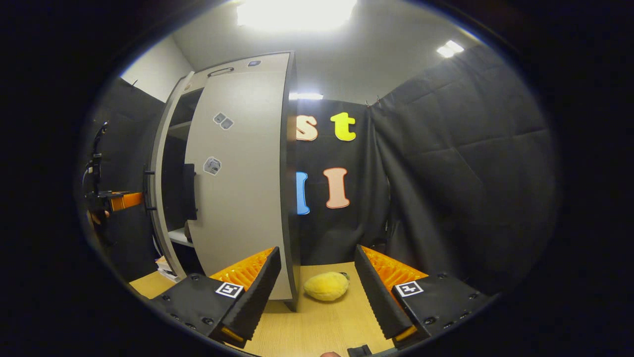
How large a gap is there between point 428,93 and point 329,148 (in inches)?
32.47

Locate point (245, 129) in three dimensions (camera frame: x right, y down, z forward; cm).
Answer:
(-17.2, -14.4, 33.1)

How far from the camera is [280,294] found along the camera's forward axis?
0.351 metres

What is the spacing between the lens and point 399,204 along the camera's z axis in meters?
0.908

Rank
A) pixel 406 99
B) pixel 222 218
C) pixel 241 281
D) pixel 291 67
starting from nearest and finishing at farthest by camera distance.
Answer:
pixel 241 281 < pixel 222 218 < pixel 291 67 < pixel 406 99

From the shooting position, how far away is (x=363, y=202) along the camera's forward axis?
44.88 inches

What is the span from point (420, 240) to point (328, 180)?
751mm

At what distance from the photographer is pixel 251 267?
0.099m

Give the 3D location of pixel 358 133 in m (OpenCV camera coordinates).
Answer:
(0.331, -0.445, 1.192)

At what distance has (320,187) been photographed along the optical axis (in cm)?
108.9

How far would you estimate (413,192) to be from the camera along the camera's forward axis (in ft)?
2.620

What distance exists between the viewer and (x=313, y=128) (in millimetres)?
1115

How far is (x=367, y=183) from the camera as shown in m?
1.136

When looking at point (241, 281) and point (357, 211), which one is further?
point (357, 211)

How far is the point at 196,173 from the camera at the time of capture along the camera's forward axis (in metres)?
0.285

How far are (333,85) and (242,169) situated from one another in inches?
54.47

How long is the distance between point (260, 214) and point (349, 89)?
1459mm

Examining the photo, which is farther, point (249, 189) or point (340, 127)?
point (340, 127)

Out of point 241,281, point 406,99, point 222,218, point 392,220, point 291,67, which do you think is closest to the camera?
point 241,281

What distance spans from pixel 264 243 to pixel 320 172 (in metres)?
0.811

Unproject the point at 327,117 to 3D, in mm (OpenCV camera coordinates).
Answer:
(74, -578, 1156)

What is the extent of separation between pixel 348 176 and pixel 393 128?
518mm

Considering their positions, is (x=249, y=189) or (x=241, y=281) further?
(x=249, y=189)
